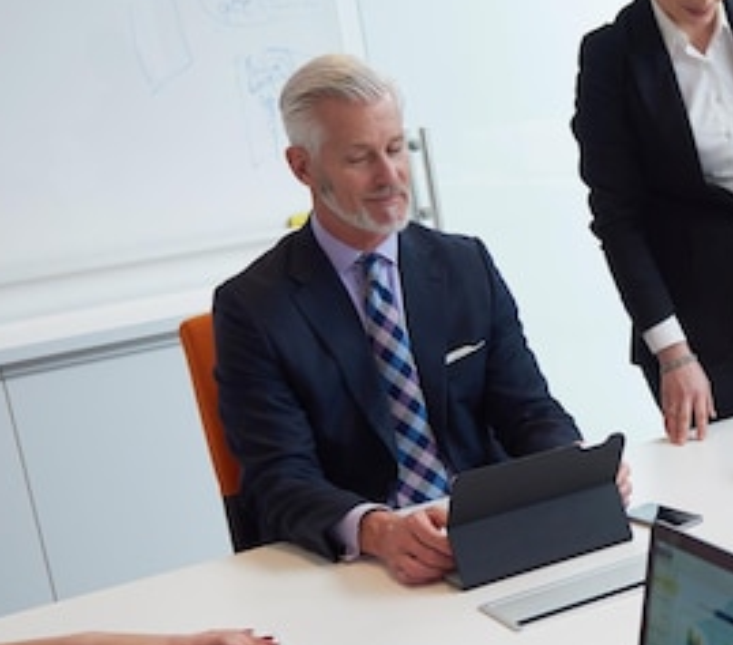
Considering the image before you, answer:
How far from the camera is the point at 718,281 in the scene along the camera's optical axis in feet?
9.01

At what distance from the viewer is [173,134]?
3.97m

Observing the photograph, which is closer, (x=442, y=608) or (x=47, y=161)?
(x=442, y=608)

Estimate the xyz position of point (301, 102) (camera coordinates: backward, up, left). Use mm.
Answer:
(-2287, 349, 102)

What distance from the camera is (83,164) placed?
387 centimetres

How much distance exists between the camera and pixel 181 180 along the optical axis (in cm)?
399

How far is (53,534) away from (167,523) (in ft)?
1.00

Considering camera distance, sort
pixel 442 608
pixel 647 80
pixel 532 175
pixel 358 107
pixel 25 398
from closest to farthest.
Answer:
pixel 442 608
pixel 358 107
pixel 647 80
pixel 25 398
pixel 532 175

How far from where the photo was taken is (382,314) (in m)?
2.35

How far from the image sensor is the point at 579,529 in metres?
1.91

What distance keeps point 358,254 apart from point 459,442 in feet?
1.20

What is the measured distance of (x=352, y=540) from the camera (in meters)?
2.05

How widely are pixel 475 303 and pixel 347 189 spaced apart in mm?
314

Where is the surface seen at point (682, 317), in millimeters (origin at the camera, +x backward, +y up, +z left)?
(-2820, 11, -638)

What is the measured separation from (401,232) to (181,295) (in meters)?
1.61

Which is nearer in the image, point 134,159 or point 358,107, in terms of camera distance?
point 358,107

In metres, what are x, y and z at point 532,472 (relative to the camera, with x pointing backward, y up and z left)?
(-1.87, -0.20, -0.22)

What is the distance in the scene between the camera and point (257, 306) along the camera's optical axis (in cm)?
231

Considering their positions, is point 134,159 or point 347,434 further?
point 134,159

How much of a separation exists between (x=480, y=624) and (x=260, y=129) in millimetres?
2539

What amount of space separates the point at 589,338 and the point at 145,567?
1.52 m

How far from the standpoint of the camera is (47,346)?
3568 mm

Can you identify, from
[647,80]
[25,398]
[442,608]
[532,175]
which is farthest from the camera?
[532,175]
